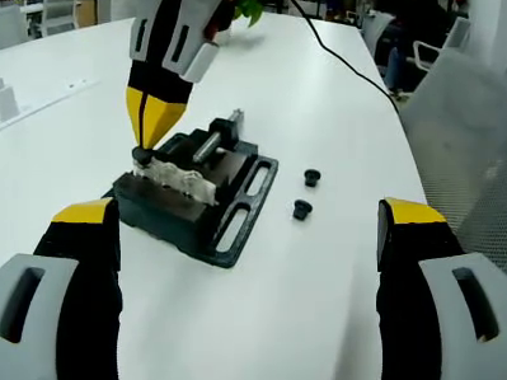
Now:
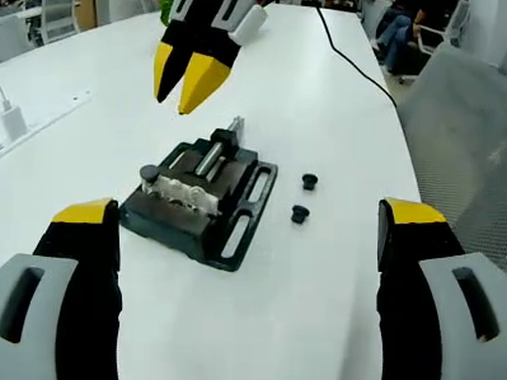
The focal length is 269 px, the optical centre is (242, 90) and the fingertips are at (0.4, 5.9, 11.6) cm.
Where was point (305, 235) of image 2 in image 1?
[306, 231]
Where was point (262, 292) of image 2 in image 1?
[260, 287]
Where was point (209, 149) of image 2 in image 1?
[206, 138]
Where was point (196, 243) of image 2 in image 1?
[190, 230]
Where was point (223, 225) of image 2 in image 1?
[219, 216]
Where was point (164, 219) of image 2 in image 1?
[156, 204]
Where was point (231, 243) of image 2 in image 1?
[228, 236]
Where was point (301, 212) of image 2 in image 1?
[304, 208]
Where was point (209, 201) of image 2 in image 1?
[205, 188]
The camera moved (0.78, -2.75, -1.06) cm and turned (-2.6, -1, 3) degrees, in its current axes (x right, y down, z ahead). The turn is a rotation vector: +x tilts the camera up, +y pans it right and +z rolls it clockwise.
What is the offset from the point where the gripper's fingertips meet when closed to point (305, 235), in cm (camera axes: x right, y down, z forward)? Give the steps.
Match in image 1: (306, 231)
Lens distortion: too large to triangulate
Estimated depth: about 23.5 cm
Right of the camera: about 6.2 cm
Down from the camera: about 14.5 cm
From the fingertips = (right, down, depth) - fingertips = (6.2, 14.5, 23.5) - (0.4, 5.9, 11.6) = (5.8, 8.6, 11.9) cm
Between the fingers? no
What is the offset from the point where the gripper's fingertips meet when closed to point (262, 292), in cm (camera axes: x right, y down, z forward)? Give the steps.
Match in image 1: (260, 287)
Lens distortion: too large to triangulate
Estimated depth: about 17.6 cm
Right of the camera: about 1.6 cm
Down from the camera: about 16.8 cm
From the fingertips = (right, down, depth) - fingertips = (1.6, 16.8, 17.6) - (0.4, 5.9, 11.6) = (1.2, 10.9, 6.0) cm
Between the fingers? no
